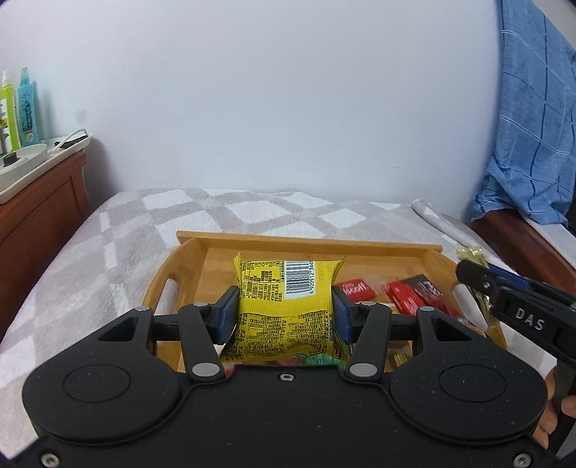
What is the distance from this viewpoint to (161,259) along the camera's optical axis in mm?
322

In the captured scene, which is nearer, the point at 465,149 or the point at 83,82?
the point at 83,82

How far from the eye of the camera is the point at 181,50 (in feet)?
1.33

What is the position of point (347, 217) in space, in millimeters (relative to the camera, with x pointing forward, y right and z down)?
(485, 113, -18)

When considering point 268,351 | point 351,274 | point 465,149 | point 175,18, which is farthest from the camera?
point 465,149

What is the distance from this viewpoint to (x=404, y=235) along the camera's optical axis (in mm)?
447

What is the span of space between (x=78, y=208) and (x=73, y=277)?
22.4cm

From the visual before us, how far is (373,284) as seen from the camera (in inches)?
12.14

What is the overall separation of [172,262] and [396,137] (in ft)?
1.66

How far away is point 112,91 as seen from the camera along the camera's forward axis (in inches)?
16.75

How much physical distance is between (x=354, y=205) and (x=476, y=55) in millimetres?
483

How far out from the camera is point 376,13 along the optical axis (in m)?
0.38

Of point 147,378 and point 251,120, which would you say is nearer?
point 147,378

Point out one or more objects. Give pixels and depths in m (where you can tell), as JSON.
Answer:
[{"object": "blue plaid cloth", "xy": [533, 126]}, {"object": "wooden nightstand", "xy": [40, 201]}, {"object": "yellow snack packet", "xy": [284, 324], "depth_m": 0.123}, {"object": "wooden tray", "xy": [306, 243], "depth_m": 0.342}]

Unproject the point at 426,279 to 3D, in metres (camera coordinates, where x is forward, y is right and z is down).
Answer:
(0.304, 0.177, 0.066)

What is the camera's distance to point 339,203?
546mm

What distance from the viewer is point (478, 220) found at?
0.57 m

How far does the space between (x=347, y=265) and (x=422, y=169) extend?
39.1 centimetres
